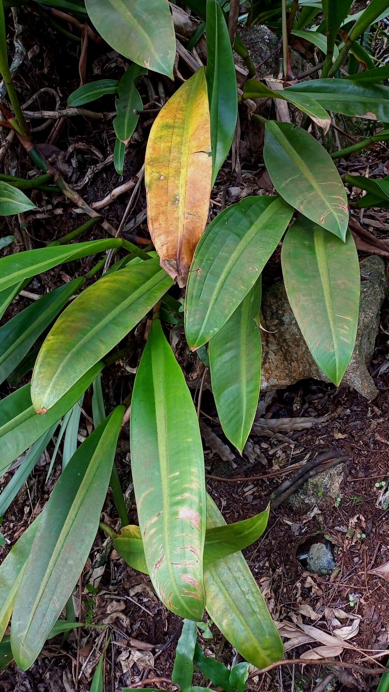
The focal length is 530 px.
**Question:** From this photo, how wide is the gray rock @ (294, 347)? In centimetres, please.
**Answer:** I'd put it at 15.9 centimetres.

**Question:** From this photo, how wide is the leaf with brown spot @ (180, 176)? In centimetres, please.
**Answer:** I'd put it at 5.6 centimetres.

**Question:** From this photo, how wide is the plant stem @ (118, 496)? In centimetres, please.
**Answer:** I'd put it at 1.1 centimetres.

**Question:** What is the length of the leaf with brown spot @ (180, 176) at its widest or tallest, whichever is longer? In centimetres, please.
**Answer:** 18.4 centimetres.

